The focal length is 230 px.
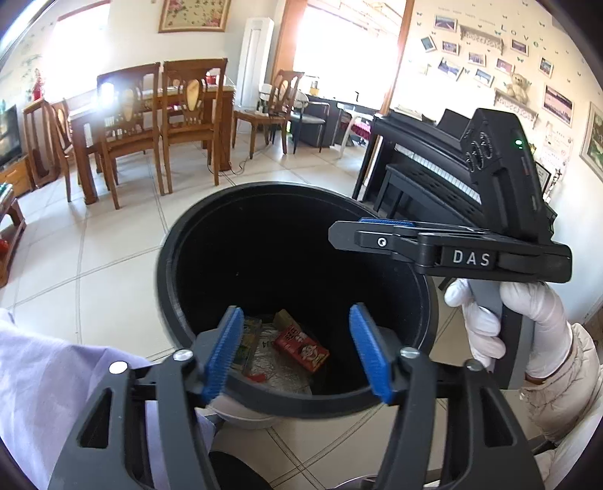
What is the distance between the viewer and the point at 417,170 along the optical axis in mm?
1362

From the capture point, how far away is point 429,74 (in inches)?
46.41

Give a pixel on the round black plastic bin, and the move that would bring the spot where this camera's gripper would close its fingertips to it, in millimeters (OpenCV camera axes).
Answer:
[177, 264], offset (-102, -25, 53)

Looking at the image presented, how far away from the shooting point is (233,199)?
271 mm

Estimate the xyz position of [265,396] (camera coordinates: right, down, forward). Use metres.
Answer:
(-0.017, 0.080, 0.112)

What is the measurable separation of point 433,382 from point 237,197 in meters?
0.271

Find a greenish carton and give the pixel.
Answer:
[247, 345]

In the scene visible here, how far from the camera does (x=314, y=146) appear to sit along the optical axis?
9.615 ft

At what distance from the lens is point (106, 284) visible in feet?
2.866

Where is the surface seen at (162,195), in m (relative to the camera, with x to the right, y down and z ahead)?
(-1.009, -0.436, 1.519)

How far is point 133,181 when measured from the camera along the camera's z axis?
1623mm

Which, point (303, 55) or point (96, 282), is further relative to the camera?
point (303, 55)

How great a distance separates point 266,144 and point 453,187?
7.275ft

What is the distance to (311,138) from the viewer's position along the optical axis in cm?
282.4

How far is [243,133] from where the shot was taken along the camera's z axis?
2886 mm

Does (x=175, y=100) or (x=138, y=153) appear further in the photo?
(x=138, y=153)

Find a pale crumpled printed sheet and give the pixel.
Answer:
[279, 368]

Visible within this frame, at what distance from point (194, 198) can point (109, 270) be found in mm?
817

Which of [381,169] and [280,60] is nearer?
[381,169]

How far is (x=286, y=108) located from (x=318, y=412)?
9.135ft
